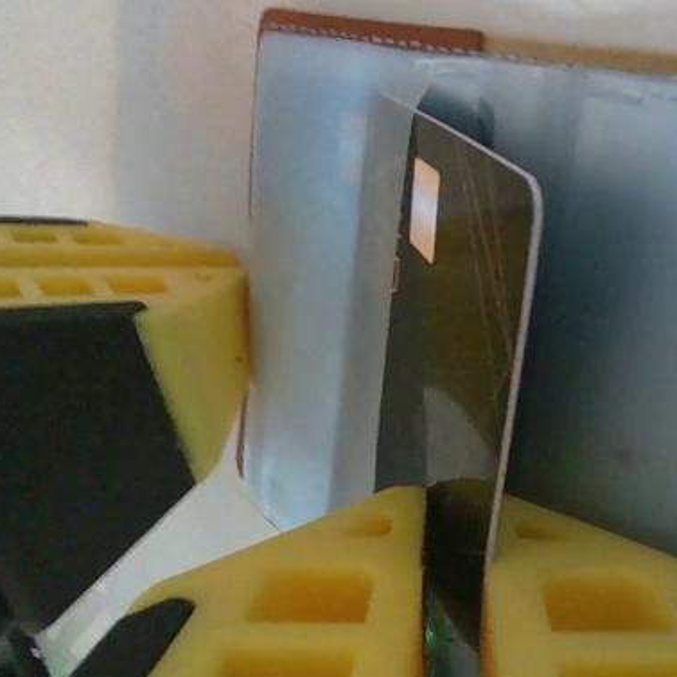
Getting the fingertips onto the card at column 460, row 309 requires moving 0.000 m right, 0.031 m up and 0.004 m forward.
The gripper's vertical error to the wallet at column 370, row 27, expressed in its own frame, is 0.055 m up.
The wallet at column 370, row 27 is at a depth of 0.122 m.
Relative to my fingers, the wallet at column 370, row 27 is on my left.
